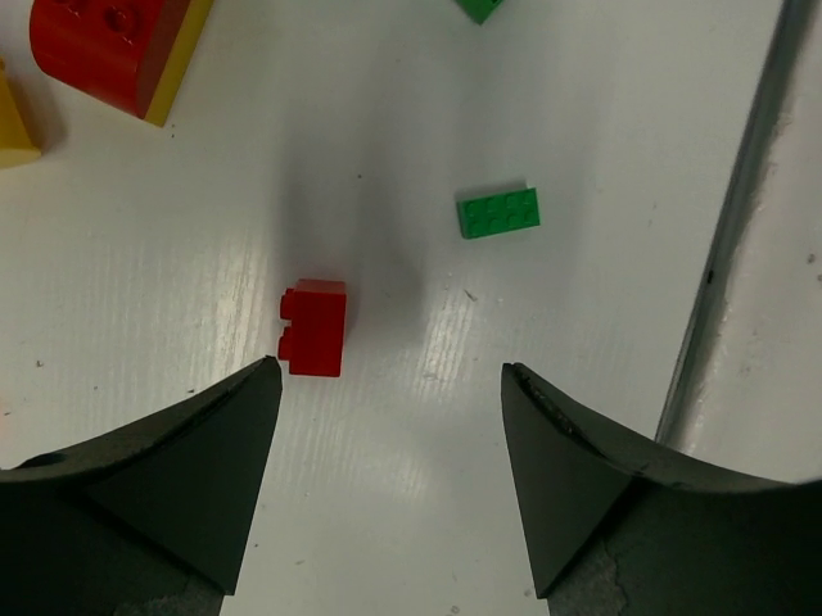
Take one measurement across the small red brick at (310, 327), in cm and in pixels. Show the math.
True size ~ 2.1 cm
Endpoints: (285, 326), (343, 329)
Size in the image = sqrt((343 - 285)**2 + (329 - 326)**2) = 58 px
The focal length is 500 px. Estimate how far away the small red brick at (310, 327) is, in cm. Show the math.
Distance = focal length * true size / size in the image = 500 * 2.1 / 58 = 18.1 cm
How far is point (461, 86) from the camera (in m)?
0.20
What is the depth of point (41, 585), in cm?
6.0
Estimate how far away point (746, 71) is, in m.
0.22
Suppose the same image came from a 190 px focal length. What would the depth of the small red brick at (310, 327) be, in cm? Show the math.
Distance = focal length * true size / size in the image = 190 * 2.1 / 58 = 6.9 cm
